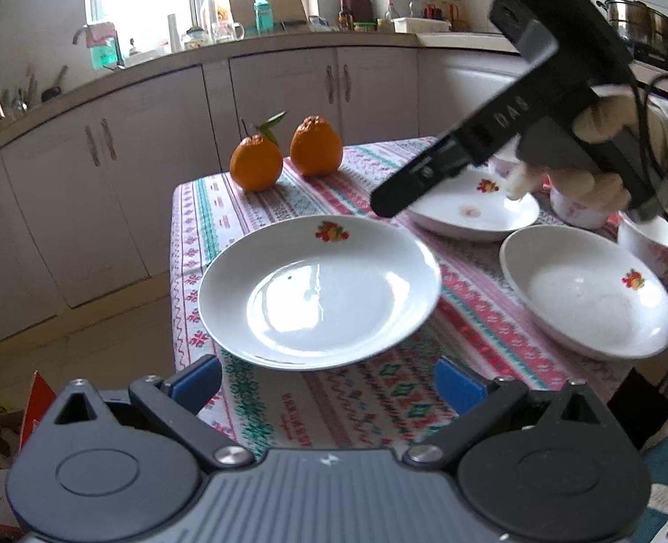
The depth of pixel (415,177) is 0.16 metres.
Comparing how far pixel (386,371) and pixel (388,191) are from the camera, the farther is pixel (386,371).
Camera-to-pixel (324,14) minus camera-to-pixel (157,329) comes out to 0.24 metres.
